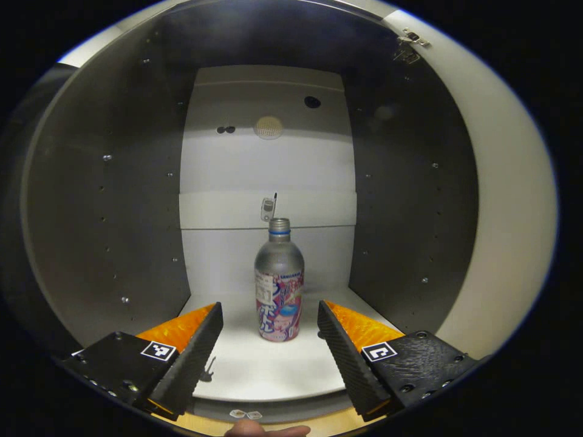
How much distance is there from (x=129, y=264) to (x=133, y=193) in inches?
3.56

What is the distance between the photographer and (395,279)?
24.2 centimetres

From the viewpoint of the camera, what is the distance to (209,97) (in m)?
0.30

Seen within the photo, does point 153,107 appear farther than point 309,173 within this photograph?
No

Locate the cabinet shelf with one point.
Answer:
[254, 370]

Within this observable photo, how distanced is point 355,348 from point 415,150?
0.795 ft

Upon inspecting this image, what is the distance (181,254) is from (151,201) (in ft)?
0.46

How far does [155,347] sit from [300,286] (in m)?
0.18

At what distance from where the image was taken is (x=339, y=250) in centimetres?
37.1

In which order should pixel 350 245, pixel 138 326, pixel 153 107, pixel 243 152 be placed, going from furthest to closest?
pixel 350 245
pixel 243 152
pixel 153 107
pixel 138 326

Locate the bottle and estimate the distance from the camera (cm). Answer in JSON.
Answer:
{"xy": [279, 284], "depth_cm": 20.1}

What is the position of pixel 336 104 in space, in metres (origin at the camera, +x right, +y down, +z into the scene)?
(0.107, -0.292, 0.360)

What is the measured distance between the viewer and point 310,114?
0.35 m

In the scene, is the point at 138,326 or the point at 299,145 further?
the point at 299,145

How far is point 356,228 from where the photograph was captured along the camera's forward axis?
368mm

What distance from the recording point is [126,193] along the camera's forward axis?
149 mm

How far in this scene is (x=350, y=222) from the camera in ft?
1.21

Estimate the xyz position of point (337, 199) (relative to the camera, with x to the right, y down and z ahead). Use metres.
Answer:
(0.088, -0.041, 0.363)

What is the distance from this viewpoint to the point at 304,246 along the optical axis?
14.05 inches
